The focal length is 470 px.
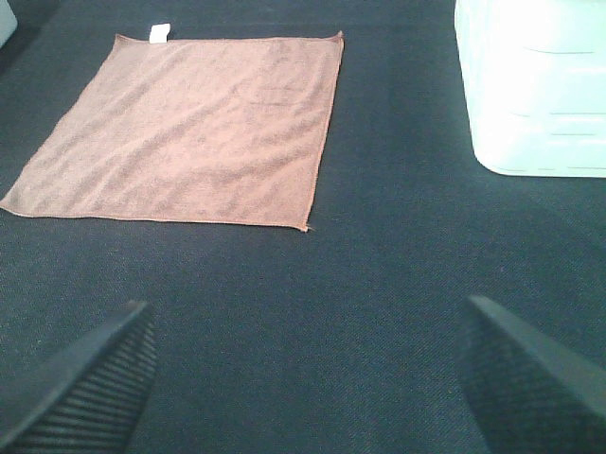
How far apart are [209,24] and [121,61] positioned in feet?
0.446

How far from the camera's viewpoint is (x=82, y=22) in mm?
720

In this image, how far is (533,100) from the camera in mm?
392

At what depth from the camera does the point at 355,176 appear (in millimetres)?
481

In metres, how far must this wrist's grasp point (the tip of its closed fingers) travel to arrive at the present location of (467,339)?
0.040

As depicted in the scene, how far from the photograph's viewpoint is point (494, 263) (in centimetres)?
40.5

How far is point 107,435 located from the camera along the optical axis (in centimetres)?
9.3

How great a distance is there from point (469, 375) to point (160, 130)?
494mm

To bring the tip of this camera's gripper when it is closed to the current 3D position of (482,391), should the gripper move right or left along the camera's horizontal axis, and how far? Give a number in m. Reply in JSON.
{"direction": "right", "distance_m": 0.040}

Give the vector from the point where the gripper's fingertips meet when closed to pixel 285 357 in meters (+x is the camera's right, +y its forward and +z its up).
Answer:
(-0.014, 0.246, -0.082)

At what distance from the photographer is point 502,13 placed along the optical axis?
385mm

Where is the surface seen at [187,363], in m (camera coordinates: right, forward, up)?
(-0.089, 0.370, -0.119)

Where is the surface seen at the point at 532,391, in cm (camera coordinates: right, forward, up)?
(4.2, 8.7, -3.3)

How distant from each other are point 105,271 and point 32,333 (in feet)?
0.241

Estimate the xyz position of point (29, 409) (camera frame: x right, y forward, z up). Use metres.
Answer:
(-0.041, 0.073, -0.030)

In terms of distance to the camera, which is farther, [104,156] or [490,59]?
[104,156]

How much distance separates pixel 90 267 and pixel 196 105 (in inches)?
9.23

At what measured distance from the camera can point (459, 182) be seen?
1.524 ft

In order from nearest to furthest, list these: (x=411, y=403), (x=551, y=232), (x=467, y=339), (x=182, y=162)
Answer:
(x=467, y=339), (x=411, y=403), (x=551, y=232), (x=182, y=162)

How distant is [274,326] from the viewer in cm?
38.3

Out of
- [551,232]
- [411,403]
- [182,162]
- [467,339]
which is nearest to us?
[467,339]

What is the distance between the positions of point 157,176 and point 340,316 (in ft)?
0.818

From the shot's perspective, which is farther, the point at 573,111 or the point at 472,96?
the point at 472,96

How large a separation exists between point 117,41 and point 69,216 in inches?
12.56

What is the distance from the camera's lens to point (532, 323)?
36.8 cm

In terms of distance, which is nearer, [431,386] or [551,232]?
[431,386]

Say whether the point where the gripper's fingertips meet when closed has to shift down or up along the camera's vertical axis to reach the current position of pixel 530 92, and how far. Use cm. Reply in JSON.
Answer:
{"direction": "up", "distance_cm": 12.8}
